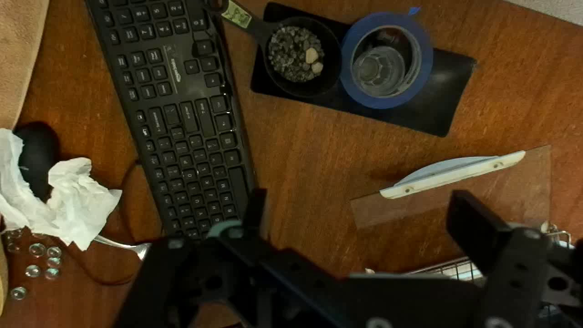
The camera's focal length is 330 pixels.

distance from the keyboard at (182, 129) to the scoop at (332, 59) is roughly 203 millimeters
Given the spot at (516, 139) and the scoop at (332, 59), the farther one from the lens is the spot at (516, 139).
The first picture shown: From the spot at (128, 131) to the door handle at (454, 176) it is 431 millimeters.
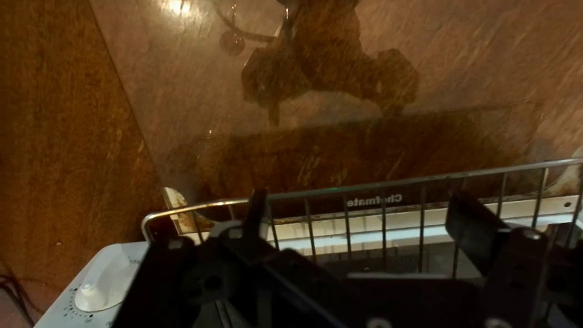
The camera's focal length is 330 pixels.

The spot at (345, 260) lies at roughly 268 millimeters from the camera.
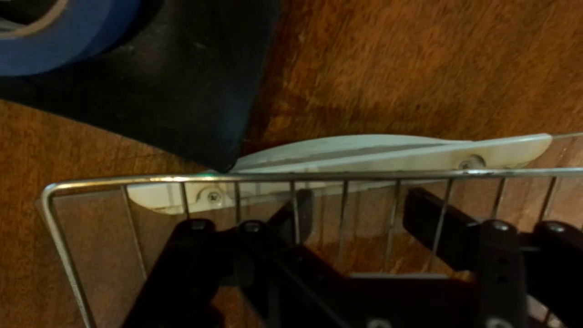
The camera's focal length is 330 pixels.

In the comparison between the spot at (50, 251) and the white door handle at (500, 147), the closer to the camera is the white door handle at (500, 147).
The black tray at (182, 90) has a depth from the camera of 150 millimeters.
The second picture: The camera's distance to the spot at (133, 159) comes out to 248 millimeters.
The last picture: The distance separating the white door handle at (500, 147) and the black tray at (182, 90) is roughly 153 millimeters.
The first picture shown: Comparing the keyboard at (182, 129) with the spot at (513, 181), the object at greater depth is the spot at (513, 181).
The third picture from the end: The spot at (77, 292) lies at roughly 522 millimeters from the camera.
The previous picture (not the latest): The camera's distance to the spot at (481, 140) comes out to 237 millimeters.
